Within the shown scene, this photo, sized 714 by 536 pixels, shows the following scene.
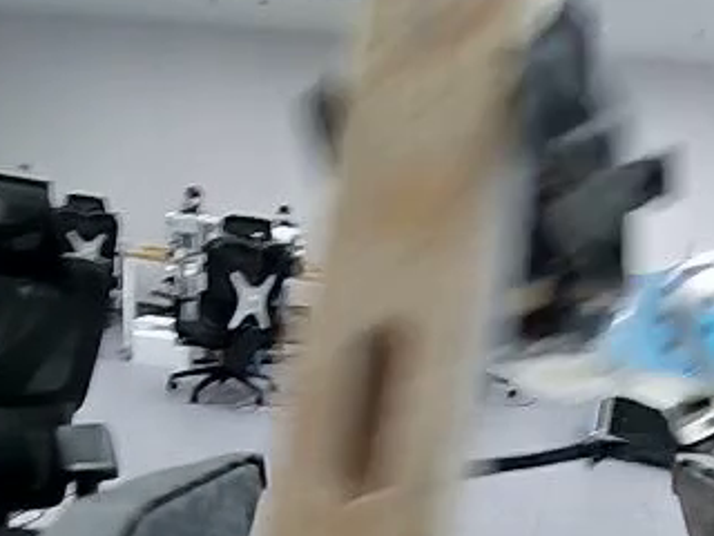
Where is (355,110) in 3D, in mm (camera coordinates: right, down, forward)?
(1, -34, 161)

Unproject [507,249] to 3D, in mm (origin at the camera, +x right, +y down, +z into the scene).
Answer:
(32, -4, 142)

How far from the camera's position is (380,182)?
151 mm

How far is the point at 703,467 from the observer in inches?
3.19

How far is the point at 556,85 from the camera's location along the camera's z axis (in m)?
0.16

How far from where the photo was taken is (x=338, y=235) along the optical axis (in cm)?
15.0

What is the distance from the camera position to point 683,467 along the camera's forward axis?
0.09m

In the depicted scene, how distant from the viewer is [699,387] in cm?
30.3

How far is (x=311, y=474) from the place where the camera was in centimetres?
13.0

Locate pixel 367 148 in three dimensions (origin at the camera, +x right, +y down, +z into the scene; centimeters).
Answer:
(0.3, -2.5, 15.6)

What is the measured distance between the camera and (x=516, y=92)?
0.488 ft

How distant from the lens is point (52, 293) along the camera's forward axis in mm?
1224
